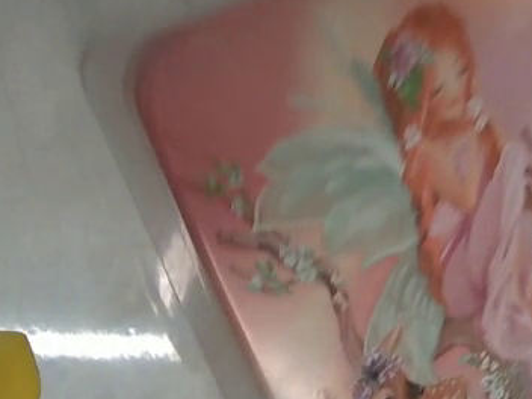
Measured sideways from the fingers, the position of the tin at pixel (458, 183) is 3.6cm right.
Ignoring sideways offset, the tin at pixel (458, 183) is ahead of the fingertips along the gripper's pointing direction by 7.5cm.
